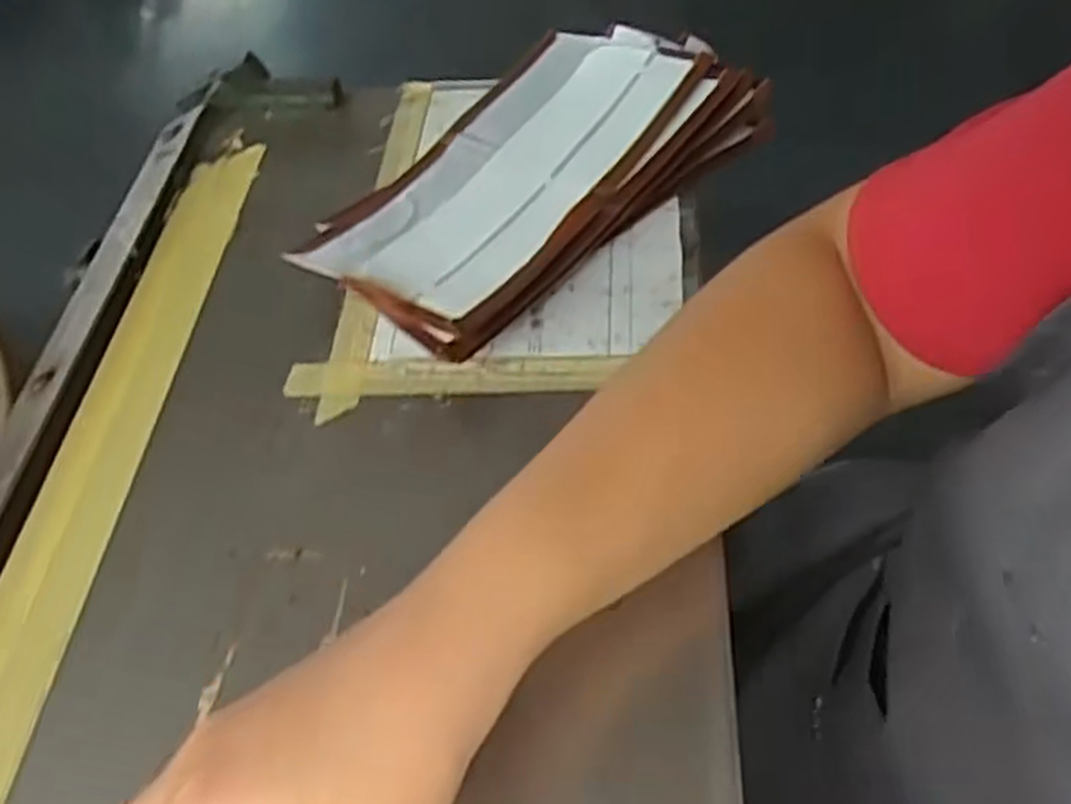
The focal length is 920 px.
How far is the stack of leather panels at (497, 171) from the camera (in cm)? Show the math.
Edges: (369, 302), (703, 43)
Physical size ≈ 21.6 cm
Apparent size = √((703 - 369)² + (302 - 43)²) = 423 px
Distance = focal length × physical size / apparent size = 920 × 21.6 / 423 = 47.0 cm
